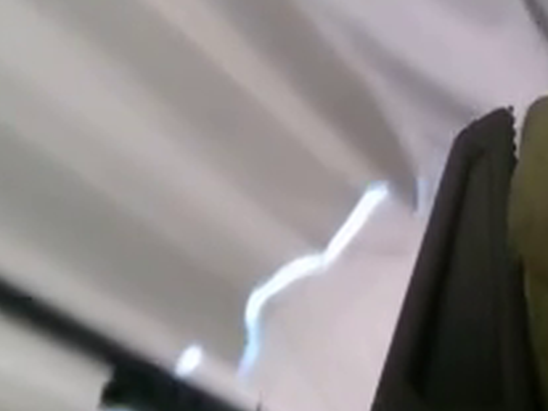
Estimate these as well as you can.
Measured from the camera, the spot at pixel x=141, y=221 is 1.4 m away.
The camera sees the spot at pixel x=371, y=176 at a depth of 1.5 m.
When the spot at pixel x=379, y=171 and the spot at pixel x=263, y=27 are compared by camera distance, the farther is the spot at pixel x=379, y=171.
The camera sees the spot at pixel x=199, y=144 at a depth of 1.3 m.
Straight-line distance, the spot at pixel x=199, y=144 to the spot at pixel x=371, y=176: 0.3 m.
The distance from the camera to the spot at pixel x=263, y=123 is 1.4 m.
The spot at pixel x=361, y=144 is at a depth of 1.5 m.
The spot at pixel x=263, y=123 and the spot at pixel x=361, y=144 sit about 0.2 m from each other.
